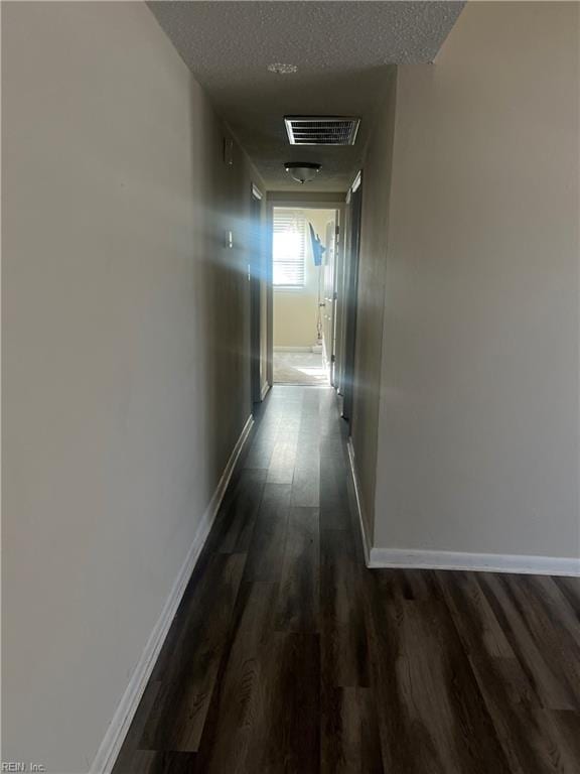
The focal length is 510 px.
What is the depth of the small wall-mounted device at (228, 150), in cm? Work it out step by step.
Edge pixels: (228, 139), (228, 166)
Actual size ~ 16.1 cm
Size in the image = 166 - 139 = 27 px
Depth = focal length * actual size / size in the image = 510 * 16.1 / 27 = 304.1 cm
